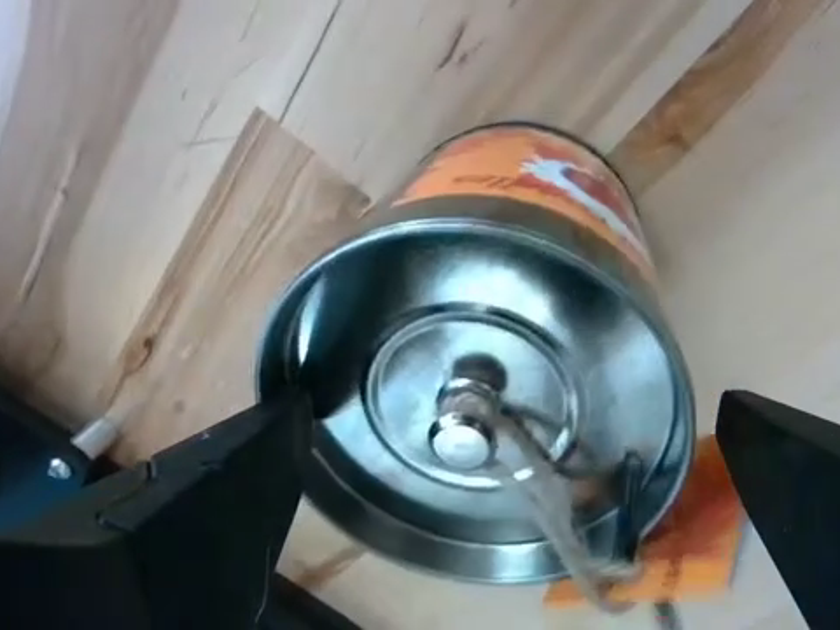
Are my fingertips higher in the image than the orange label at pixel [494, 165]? No.
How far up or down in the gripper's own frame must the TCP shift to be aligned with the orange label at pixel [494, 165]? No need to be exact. Up by 5 cm.
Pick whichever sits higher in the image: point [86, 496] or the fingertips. The fingertips.
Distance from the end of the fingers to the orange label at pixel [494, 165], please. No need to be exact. Around 5 cm.
